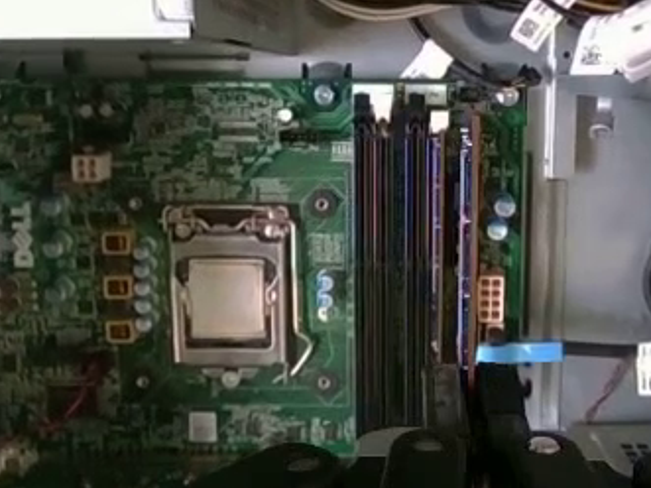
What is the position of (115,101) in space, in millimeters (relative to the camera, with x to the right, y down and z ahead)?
(-82, -57, 313)

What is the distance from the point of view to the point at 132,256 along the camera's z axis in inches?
12.79

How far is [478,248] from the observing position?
0.308 metres

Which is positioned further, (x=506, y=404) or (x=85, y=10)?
(x=85, y=10)

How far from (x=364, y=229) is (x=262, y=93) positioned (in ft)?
0.220

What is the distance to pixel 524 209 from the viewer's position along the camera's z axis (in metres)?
0.308

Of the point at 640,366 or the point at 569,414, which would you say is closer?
the point at 640,366

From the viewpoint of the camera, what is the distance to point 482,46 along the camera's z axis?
0.999 ft

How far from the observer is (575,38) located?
29.4 centimetres

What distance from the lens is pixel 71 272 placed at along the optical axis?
1.084 ft

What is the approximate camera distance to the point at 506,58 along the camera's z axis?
30.4 cm

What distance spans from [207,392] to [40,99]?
136 millimetres

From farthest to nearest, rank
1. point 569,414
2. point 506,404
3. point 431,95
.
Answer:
point 569,414, point 431,95, point 506,404

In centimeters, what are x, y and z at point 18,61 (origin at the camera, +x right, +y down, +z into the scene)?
(-12.3, -7.4, 32.1)

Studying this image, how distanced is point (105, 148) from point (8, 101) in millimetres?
42

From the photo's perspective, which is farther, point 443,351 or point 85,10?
point 443,351

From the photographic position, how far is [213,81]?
12.16 inches

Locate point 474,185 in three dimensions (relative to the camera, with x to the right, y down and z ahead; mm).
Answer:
(59, -23, 300)

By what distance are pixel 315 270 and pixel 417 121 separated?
0.246ft

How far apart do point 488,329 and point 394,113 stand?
3.69 inches

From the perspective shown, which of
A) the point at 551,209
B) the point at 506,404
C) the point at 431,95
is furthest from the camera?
the point at 551,209

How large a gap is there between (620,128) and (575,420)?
0.423 feet

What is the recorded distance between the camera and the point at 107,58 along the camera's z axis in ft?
1.035
